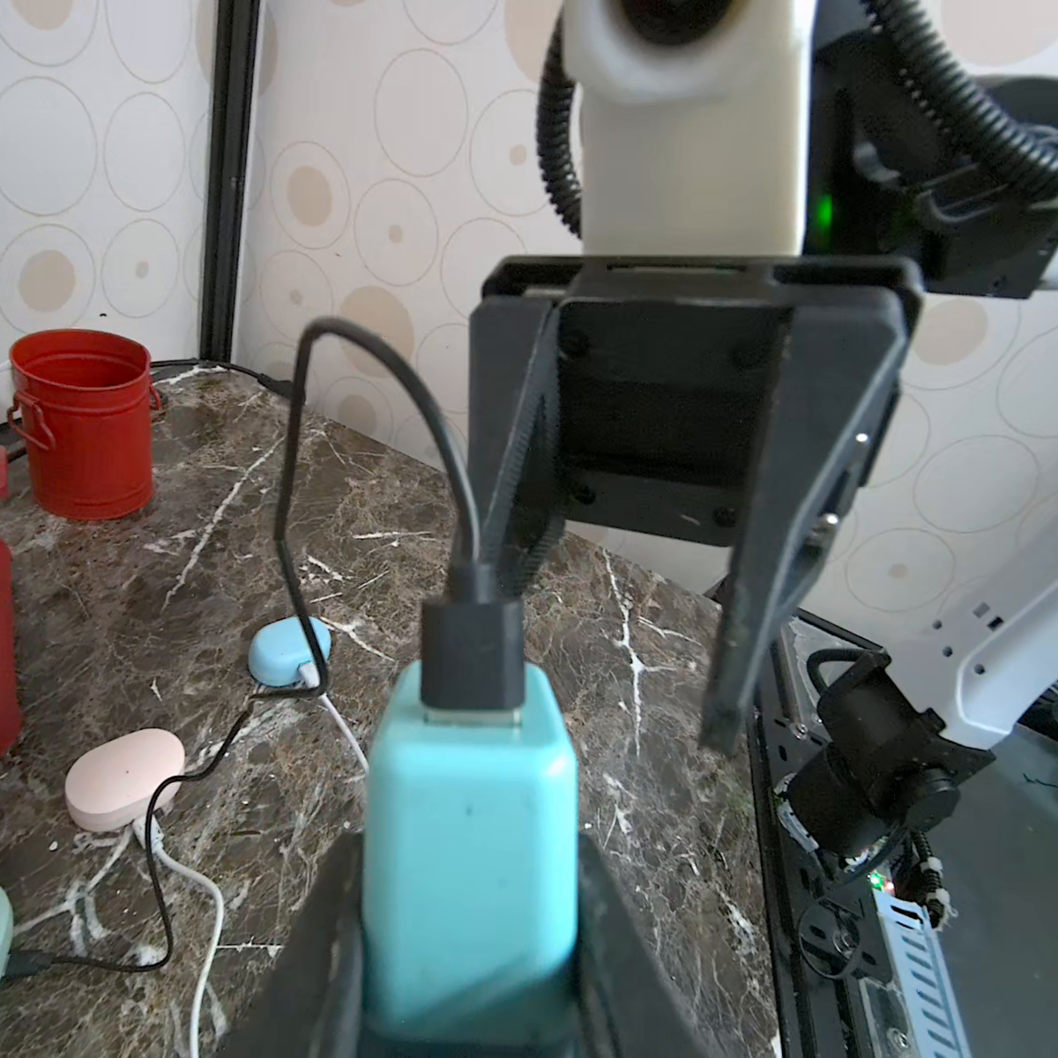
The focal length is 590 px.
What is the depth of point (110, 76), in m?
0.537
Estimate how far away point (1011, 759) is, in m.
0.612
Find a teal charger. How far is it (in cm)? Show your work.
Pixel: (470, 861)
Edge pixels: (364, 854), (577, 854)
Size in the image = 577 - 364 = 213 px
Actual size ≈ 2.5 cm
Depth = focal length · actual size / size in the image = 590 · 2.5 / 213 = 6.9 cm
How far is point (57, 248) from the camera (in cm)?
57.1
